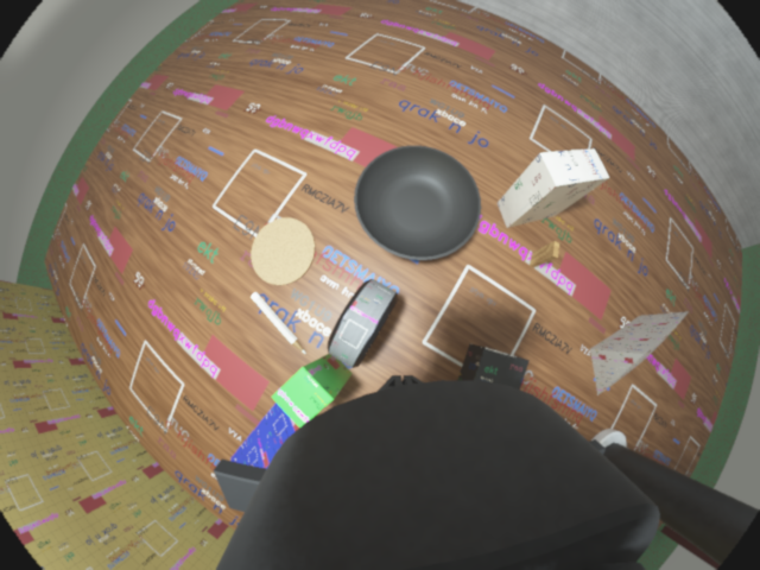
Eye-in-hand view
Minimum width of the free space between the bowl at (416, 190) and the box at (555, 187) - 3.7 cm
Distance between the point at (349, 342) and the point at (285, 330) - 11.2 cm
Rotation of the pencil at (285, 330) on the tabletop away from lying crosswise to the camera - 45 degrees
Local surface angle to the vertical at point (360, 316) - 82 degrees
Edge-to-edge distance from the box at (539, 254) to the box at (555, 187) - 3.9 cm
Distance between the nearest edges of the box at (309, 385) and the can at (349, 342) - 0.7 cm
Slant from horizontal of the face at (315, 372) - 89 degrees
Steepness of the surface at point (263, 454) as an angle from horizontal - 49 degrees
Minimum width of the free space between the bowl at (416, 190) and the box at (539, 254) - 8.6 cm
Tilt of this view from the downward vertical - 8 degrees
